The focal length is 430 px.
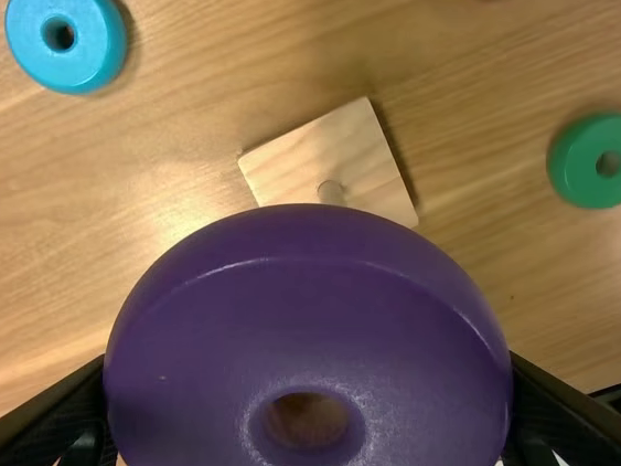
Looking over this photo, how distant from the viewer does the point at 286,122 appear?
26.3cm

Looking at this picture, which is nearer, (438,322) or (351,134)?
(438,322)

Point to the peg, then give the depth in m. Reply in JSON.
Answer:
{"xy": [330, 192], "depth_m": 0.252}

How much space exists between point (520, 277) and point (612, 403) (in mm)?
132

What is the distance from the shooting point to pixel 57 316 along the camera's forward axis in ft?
0.98

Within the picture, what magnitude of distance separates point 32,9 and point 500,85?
268mm

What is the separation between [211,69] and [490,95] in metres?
0.17

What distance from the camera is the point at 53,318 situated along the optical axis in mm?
298

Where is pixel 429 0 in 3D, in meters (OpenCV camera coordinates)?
(0.068, -0.133, 0.245)

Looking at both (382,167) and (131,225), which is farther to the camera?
(131,225)

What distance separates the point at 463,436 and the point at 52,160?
279mm

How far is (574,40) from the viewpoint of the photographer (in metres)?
0.25

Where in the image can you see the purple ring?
(394, 337)

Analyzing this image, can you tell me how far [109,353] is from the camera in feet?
0.25

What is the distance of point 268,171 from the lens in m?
0.25

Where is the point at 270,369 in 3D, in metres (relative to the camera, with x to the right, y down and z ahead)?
(-0.007, 0.023, 0.073)

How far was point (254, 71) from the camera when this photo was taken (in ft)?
0.83

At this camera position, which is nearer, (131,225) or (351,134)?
(351,134)

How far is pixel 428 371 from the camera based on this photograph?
0.242 feet
